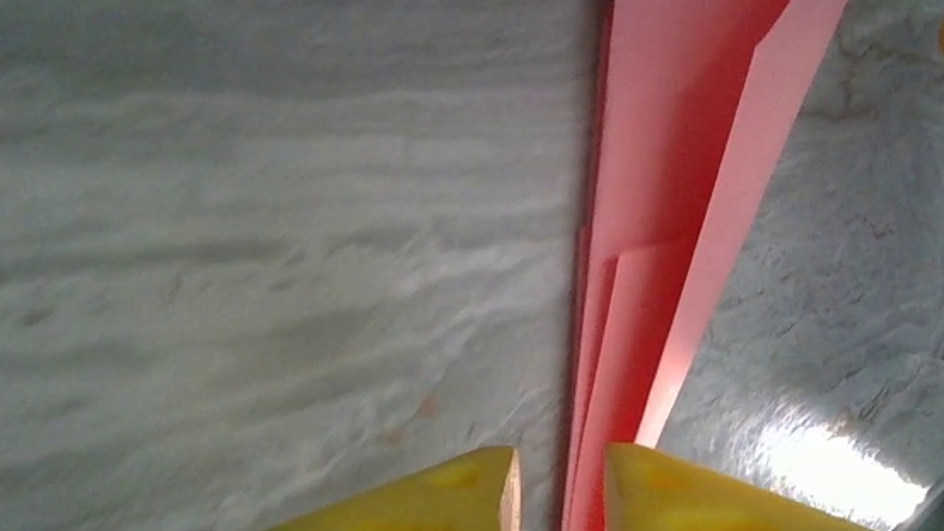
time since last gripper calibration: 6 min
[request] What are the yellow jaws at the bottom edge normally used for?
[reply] gripping and picking up objects
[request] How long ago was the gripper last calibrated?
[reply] The gripper was last calibrated 6 min ago.
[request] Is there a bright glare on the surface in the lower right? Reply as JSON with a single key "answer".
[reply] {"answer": "yes"}
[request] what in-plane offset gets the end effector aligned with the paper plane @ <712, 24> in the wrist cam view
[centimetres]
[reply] right: 2.9 centimetres, then up: 5.2 centimetres
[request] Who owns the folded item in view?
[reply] can't tell from the photo
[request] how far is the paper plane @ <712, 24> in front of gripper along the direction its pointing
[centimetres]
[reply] 6.4 centimetres
